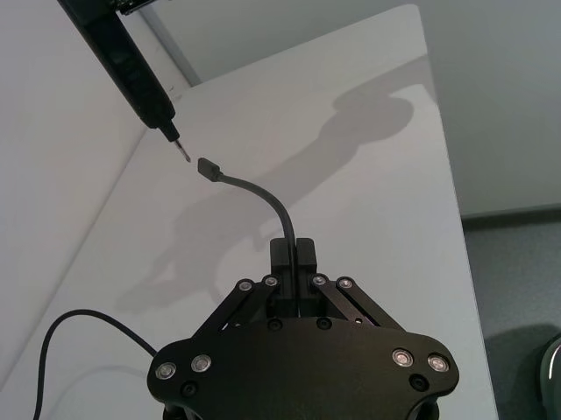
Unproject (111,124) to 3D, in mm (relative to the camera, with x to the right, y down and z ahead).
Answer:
(-332, -172, 677)

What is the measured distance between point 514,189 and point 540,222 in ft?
0.653

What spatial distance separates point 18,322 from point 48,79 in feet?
1.260

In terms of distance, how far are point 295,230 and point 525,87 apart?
2.552 ft

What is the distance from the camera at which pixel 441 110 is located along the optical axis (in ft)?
2.920

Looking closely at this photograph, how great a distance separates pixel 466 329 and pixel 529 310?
972mm

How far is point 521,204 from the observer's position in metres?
1.093

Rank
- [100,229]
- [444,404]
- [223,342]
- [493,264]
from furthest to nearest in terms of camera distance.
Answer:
1. [493,264]
2. [100,229]
3. [444,404]
4. [223,342]

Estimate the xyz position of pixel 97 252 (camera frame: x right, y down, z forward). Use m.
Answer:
(-0.279, 0.063, 0.525)

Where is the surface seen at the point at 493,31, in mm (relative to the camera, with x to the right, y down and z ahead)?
(456, -385, 726)

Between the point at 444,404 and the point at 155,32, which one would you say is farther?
the point at 155,32

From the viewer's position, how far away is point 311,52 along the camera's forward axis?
0.643 meters

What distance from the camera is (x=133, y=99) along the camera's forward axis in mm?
245

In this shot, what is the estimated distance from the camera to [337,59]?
1.917 ft

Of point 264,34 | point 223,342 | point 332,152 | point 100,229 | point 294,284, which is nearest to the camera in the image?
point 223,342

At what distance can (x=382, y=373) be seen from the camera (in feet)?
0.313

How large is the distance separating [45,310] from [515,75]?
1044 mm

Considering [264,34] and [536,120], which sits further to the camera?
[536,120]

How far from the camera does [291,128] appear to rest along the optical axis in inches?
20.04

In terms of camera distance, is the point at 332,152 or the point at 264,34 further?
the point at 264,34

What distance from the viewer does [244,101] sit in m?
0.633

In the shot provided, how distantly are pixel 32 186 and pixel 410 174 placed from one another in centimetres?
53.0

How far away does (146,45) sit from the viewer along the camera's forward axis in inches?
31.25
